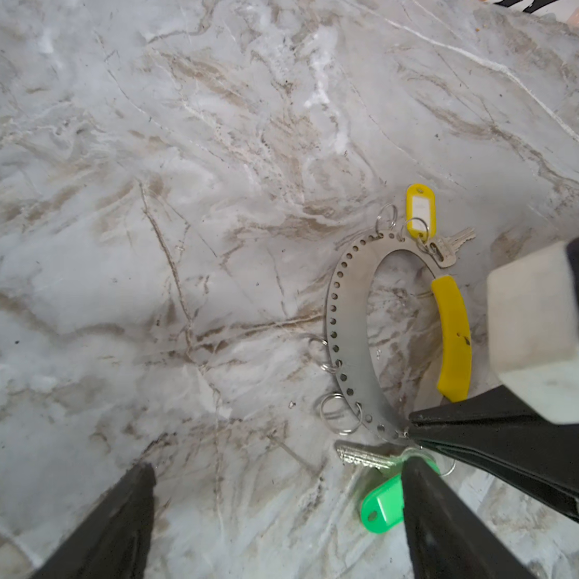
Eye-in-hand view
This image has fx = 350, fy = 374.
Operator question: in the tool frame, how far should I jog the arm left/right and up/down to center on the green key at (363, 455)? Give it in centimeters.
5.1 centimeters to the right, 7.8 centimeters down
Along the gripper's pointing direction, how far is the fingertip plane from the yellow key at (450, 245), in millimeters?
187 millimeters
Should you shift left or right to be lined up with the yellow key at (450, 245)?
Right
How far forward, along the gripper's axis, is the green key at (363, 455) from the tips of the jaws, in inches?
2.8 inches
